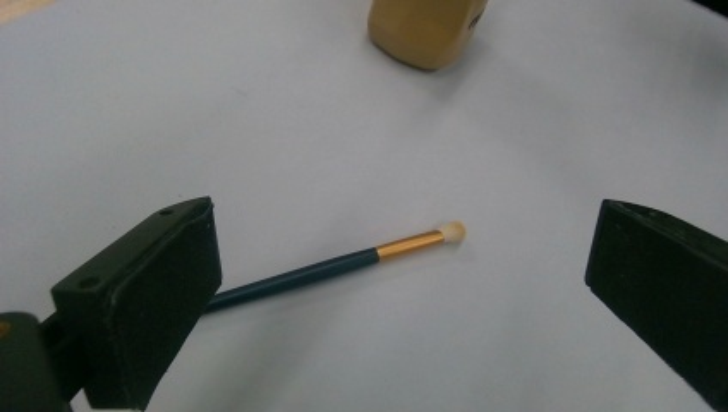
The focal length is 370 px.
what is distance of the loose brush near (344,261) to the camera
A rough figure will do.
Close to 164 mm.
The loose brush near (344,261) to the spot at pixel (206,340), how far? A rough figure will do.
Estimated: 62 mm.
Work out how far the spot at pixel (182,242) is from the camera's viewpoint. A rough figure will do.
Roughly 72 mm.
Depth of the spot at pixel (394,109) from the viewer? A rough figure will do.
About 226 mm.
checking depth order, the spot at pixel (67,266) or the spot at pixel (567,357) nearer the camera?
Going with the spot at pixel (67,266).
